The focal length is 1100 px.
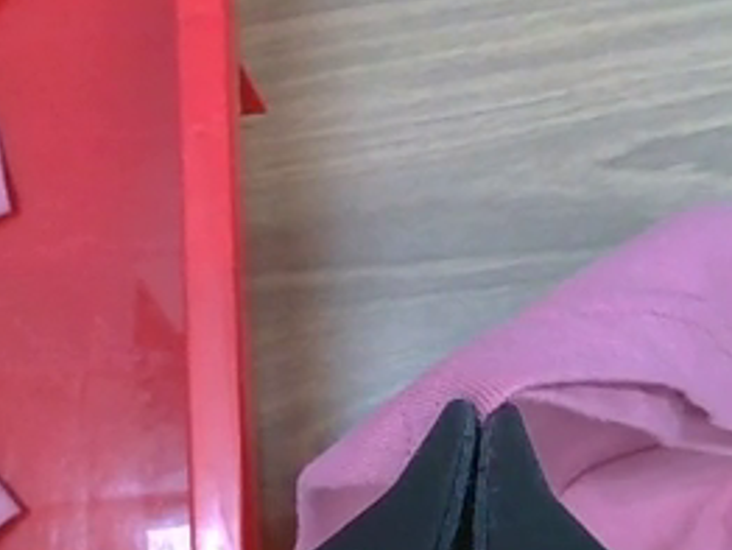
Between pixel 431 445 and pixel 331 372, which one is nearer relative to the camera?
pixel 431 445

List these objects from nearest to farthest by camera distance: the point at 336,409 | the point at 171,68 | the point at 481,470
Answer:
the point at 481,470 → the point at 336,409 → the point at 171,68

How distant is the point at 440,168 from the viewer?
35.5cm

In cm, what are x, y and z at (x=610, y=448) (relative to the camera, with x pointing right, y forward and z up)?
(7.2, 31.3, -5.1)

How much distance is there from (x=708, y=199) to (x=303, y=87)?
0.137 meters

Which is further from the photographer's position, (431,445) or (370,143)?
(370,143)

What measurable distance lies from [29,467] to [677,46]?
0.801 feet

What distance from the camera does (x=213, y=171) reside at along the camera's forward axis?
0.917ft

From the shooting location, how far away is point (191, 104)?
285mm

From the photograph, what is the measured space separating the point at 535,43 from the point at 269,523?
0.576 ft

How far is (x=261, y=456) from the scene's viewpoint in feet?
1.118

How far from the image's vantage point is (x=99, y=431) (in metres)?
0.347

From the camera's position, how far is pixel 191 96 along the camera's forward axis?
28.5cm

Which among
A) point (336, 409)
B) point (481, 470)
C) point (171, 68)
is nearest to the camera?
point (481, 470)

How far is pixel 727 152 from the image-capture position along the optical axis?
0.342 metres

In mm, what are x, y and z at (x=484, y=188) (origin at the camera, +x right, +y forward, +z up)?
(39, 351, 28)

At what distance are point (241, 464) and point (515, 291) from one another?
0.381ft

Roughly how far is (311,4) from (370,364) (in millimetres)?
124

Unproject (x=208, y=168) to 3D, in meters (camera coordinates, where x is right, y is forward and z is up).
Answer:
(-0.038, 0.280, 0.026)

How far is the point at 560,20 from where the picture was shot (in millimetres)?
361

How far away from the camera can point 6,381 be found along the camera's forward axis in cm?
35.5

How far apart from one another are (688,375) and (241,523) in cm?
12.1
